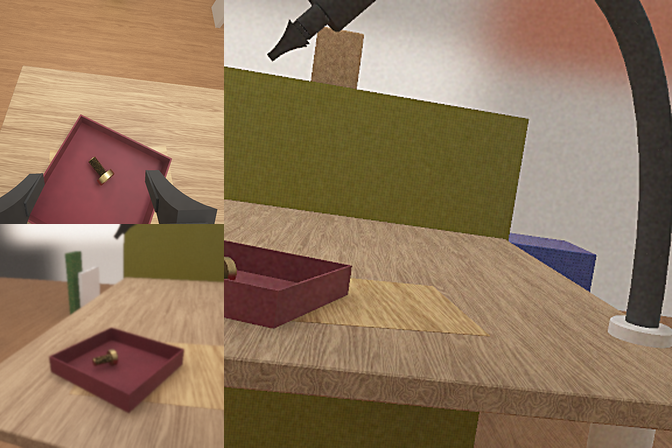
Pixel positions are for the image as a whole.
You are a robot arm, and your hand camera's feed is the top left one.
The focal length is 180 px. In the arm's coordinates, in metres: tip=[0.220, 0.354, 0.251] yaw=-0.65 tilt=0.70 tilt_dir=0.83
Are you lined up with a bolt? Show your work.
Bolt: at (101, 171)
Where the gripper would land if lowered vertically: (93, 189)
Error right in the image ≈ 0.016 m
Error up in the image ≈ 0.035 m
Image right, in the arm's axes = (cos(yaw), sin(yaw)) = (cos(-0.65), sin(-0.65)) = (0.796, -0.605)
Image up, in the arm's axes = (-sin(yaw), cos(yaw)) = (0.605, 0.796)
Move = error right · image right + error up · image up = 0.016 · (0.796, -0.605) + 0.035 · (0.605, 0.796) = (0.034, 0.018) m
Goal = tip + move = (0.220, 0.354) + (0.034, 0.018) = (0.254, 0.372) m
Distance to move = √(0.034² + 0.018²) = 0.038 m
Lined up (within 0.02 m)? 0.038 ≥ 0.02, so no
